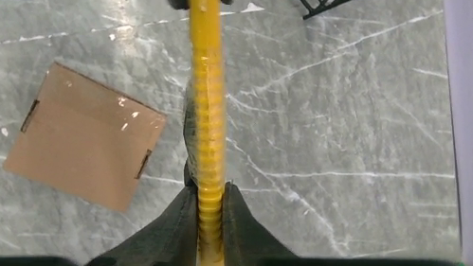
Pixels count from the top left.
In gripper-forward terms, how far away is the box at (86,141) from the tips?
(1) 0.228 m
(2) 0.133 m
2
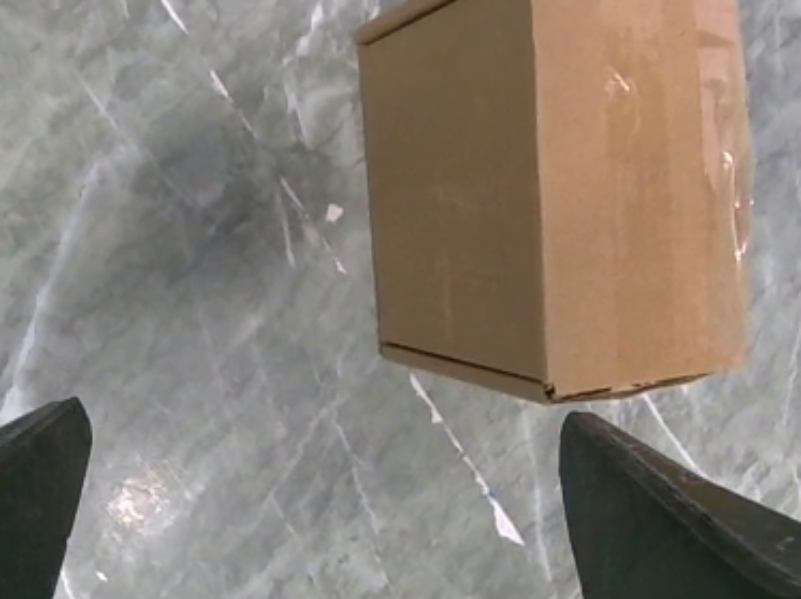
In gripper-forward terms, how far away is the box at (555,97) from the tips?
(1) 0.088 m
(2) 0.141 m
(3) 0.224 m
1
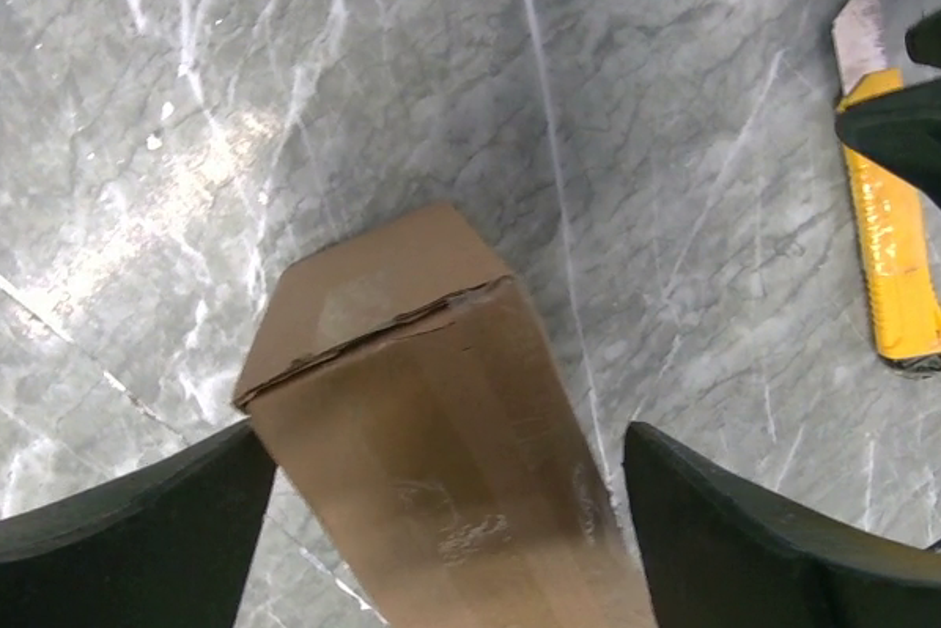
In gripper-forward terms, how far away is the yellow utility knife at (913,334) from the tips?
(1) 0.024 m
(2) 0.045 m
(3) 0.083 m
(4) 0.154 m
3
